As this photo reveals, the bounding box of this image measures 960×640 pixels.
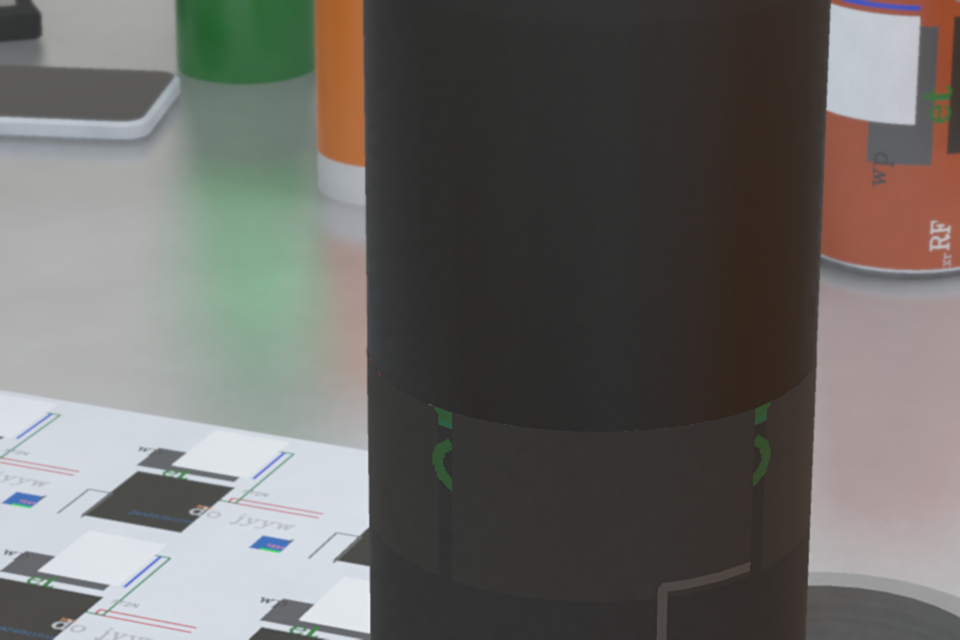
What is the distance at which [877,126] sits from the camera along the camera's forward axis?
3.609 feet

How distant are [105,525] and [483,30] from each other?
38.8 cm

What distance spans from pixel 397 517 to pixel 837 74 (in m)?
0.514

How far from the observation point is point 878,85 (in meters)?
1.095

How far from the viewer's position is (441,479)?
0.609 metres

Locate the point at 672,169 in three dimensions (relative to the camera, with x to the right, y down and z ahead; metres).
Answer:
(0.034, -0.027, 0.578)

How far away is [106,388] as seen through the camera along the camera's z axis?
1026 millimetres

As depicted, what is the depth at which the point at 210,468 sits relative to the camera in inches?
38.05

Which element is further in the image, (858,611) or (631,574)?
(858,611)

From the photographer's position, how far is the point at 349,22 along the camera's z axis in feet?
3.844

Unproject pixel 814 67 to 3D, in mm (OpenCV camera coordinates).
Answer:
(62, -46, 595)

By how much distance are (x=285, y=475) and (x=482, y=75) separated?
1.314 ft

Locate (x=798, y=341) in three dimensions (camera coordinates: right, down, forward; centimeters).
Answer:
(6.0, 0.4, 61.1)

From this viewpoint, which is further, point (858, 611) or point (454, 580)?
point (858, 611)

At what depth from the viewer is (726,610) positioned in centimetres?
61.5

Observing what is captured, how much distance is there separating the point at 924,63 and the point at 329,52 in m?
0.225

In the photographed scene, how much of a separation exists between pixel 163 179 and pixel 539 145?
2.168 feet

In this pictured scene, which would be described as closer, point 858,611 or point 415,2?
point 415,2

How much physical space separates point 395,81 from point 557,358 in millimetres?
59

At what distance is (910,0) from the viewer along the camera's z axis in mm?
1081

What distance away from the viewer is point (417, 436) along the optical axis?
2.005 feet
